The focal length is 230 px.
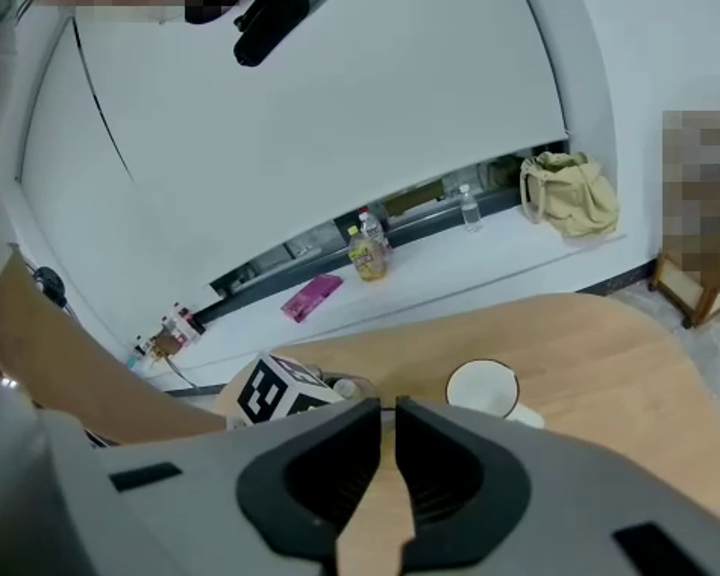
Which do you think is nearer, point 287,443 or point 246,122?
point 287,443

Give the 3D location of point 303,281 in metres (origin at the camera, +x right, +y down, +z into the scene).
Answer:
(-0.287, -0.035, 1.165)

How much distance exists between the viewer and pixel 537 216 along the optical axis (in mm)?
644

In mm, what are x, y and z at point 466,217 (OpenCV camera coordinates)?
(396, -269, 786)

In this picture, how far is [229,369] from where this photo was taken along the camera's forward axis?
1066mm

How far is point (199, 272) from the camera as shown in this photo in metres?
1.068

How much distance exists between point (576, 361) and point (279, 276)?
1205 millimetres

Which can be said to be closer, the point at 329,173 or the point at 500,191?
the point at 329,173

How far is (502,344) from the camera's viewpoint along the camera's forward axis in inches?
13.38

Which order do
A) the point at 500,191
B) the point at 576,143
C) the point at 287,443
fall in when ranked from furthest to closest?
the point at 500,191 → the point at 576,143 → the point at 287,443

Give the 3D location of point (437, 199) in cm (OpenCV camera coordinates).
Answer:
(37.1, -43.6, 103.4)

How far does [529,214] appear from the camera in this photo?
69.5 cm

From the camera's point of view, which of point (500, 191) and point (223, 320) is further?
point (223, 320)

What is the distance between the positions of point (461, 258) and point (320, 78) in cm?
75.4

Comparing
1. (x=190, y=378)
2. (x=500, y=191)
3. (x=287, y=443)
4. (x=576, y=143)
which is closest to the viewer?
(x=287, y=443)

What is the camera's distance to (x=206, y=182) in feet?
2.656

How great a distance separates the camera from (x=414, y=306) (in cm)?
79.4

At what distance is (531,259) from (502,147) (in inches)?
15.79

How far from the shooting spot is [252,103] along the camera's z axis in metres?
0.637

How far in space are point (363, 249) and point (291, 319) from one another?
42.2cm

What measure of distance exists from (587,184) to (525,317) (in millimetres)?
493

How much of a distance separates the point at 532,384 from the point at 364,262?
2.043 feet

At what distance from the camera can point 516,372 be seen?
291mm
